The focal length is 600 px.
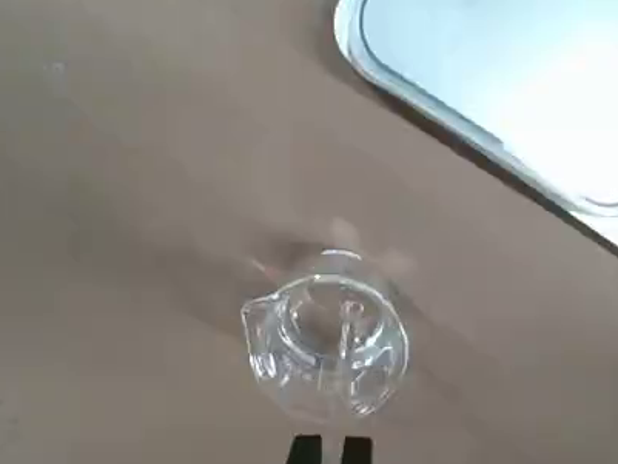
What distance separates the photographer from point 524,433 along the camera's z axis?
29.2cm

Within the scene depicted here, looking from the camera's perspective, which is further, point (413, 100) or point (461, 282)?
point (461, 282)

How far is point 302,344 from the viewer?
254 millimetres

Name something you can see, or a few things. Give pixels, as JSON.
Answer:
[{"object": "thin clear rod", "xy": [349, 338]}]

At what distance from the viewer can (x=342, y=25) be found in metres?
0.247

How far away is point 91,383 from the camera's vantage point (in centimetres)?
30.8

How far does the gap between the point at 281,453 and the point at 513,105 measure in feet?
0.668

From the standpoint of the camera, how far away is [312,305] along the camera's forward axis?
0.881 feet

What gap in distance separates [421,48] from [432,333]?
0.438 ft

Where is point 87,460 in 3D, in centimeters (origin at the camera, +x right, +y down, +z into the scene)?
(-11.5, 11.9, 31.4)

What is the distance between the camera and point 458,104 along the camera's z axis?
24.0 cm

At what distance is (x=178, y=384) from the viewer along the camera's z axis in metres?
0.304

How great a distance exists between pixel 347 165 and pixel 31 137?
0.147 m

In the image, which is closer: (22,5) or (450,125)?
(450,125)

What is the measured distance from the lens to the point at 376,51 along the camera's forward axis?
240 millimetres

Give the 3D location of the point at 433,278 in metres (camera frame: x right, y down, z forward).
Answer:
(0.061, 0.022, 0.285)

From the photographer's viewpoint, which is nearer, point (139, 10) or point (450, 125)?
point (450, 125)

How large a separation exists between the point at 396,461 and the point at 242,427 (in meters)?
0.082
